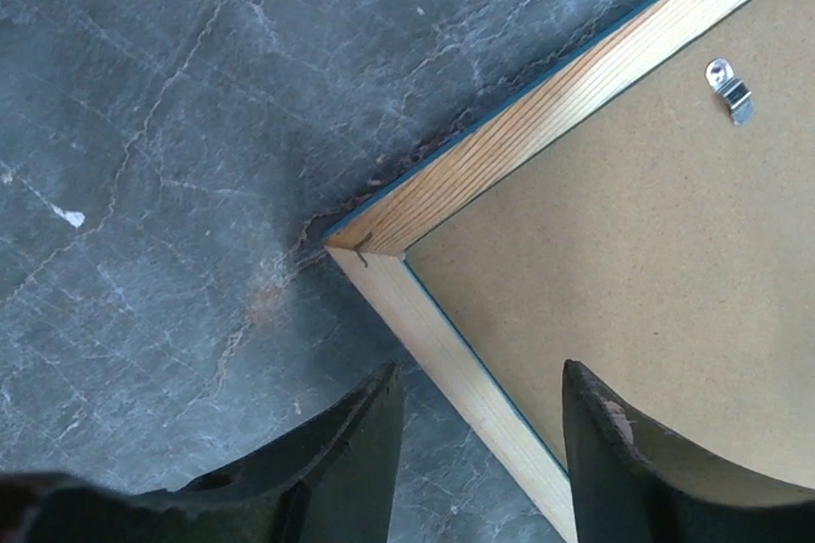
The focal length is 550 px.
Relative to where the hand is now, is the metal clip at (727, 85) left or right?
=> Right
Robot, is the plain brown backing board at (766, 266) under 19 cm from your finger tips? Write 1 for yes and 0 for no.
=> 1
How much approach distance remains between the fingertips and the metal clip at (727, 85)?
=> Approx. 3.3 in
